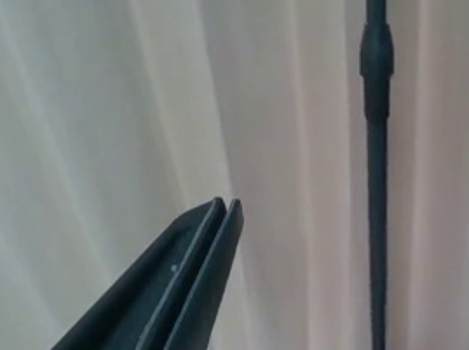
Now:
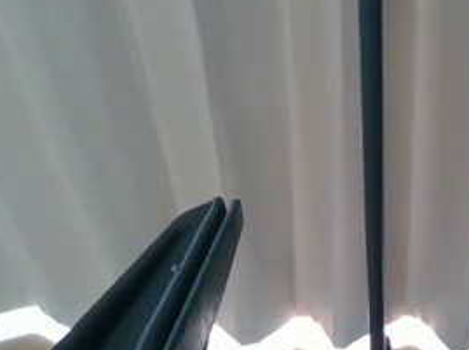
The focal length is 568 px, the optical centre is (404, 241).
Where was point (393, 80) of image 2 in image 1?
[394, 214]
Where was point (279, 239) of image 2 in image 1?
[294, 333]
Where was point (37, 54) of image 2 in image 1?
[89, 194]
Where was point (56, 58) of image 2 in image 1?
[105, 197]
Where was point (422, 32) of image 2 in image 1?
[420, 176]
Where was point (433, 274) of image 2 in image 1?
out of view
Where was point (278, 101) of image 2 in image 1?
[295, 229]
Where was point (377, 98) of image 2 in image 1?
[382, 267]
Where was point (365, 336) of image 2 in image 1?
out of view
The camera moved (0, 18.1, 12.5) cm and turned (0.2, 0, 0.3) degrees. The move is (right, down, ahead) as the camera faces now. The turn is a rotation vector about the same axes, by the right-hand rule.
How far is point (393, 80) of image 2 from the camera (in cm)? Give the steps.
In image 1: (394, 214)
Lens distortion: small
With the camera's turn undone = (394, 214) rotated by (-0.2, 0, -0.3) degrees = (394, 216)
Disparity in y = 216 - 80 = 136 px
Pixels from centre = 216 - 241 = -25 px
Depth = (focal length · move down - pixels from centre · move ahead) / disparity = (568 · 18.1 - (-25) · 12.5) / 136 = (10280.8 - (-312.5)) / 136 = 10593.3 / 136 = 77.9 cm
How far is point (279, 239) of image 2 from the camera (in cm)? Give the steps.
In image 1: (294, 333)
Lens distortion: small
With the camera's turn undone = (294, 333) rotated by (-0.2, 0, -0.3) degrees = (294, 336)
Disparity in y = 336 - 239 = 97 px
Pixels from centre = 336 - 241 = 95 px
Depth = (focal length · move down - pixels from centre · move ahead) / disparity = (568 · 18.1 - 95 · 12.5) / 97 = (10280.8 - 1187.5) / 97 = 9093.3 / 97 = 93.7 cm
